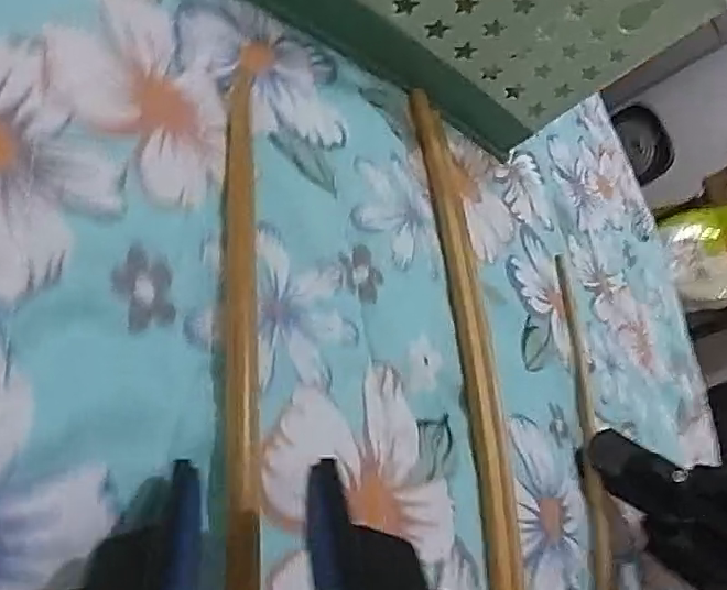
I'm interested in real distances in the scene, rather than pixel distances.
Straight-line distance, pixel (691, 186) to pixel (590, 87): 222.3 cm.
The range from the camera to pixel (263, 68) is 20.2 cm.
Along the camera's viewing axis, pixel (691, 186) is 221.8 cm out.
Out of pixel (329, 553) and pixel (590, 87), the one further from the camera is pixel (590, 87).
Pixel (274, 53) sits 21.1 cm from the camera.
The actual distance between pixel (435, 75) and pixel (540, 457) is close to 15.9 cm.
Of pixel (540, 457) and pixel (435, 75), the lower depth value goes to pixel (540, 457).
